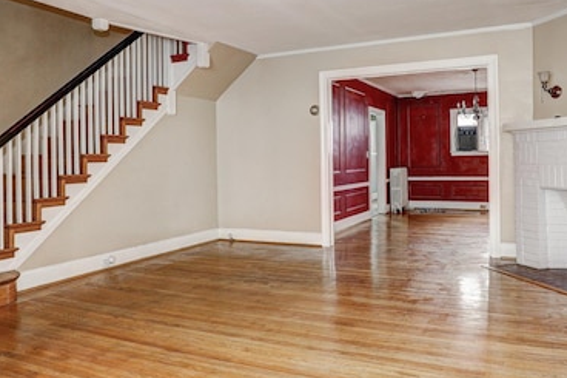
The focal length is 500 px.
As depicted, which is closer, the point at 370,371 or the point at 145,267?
the point at 370,371

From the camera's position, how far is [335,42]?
5.85m

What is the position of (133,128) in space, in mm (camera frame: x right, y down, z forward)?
(-1672, -684, 5636)

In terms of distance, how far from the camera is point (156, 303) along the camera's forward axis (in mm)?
4148

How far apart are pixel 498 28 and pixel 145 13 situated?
11.9 ft

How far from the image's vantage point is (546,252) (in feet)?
15.6

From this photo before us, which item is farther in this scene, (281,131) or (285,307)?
(281,131)

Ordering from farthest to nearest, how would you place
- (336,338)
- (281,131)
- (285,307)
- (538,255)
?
(281,131) > (538,255) > (285,307) > (336,338)

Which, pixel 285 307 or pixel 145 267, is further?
pixel 145 267

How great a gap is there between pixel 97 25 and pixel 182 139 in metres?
1.94

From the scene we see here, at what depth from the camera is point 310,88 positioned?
6270 mm

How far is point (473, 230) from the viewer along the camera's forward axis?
7.40 metres

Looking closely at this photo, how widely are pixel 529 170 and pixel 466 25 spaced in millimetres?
1654

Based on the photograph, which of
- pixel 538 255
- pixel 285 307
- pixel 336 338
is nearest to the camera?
pixel 336 338

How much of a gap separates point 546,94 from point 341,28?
86.8 inches

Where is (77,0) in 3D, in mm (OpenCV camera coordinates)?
(-1723, -1585, 4164)

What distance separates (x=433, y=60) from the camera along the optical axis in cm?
550

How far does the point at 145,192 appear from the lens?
230 inches

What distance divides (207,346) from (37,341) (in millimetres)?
1100

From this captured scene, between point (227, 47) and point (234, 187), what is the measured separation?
1.92 meters

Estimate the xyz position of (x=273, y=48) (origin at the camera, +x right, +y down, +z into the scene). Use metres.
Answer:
(-0.12, -1.77, 6.18)

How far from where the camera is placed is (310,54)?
625 centimetres

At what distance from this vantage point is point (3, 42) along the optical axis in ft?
17.8
